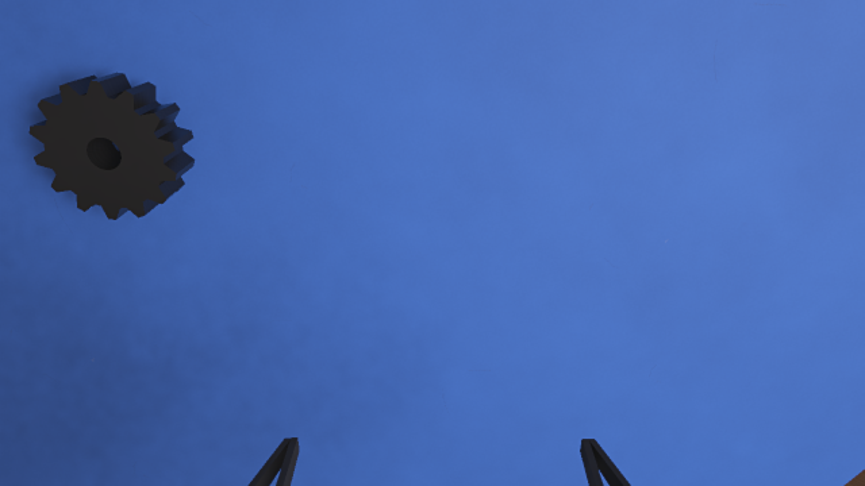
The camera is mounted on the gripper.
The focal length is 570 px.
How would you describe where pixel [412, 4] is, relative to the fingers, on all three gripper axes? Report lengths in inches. left 0.4 inches, up 4.0 inches, forward 3.6 inches
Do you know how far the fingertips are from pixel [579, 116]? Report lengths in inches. 4.8 inches
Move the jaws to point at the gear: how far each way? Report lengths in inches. left 4.6 inches, up 2.1 inches
